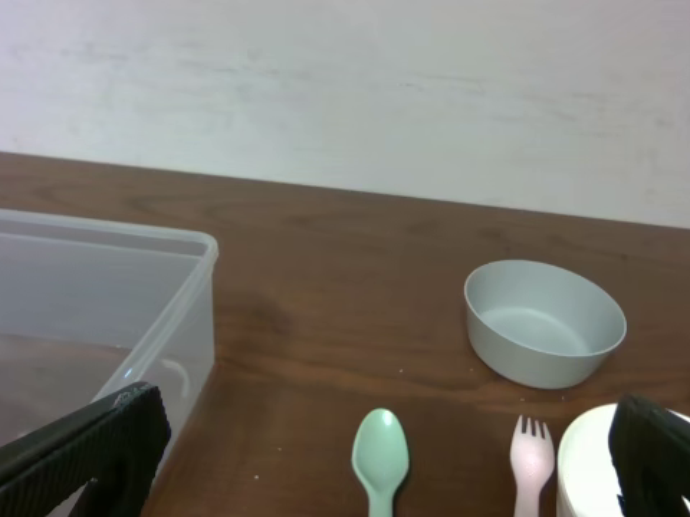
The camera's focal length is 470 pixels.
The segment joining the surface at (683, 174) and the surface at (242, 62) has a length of 54.1 cm.
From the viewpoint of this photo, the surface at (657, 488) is 7.7 cm away.
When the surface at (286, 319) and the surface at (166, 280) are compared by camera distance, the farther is the surface at (286, 319).
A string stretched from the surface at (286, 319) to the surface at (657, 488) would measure 32.9 cm.
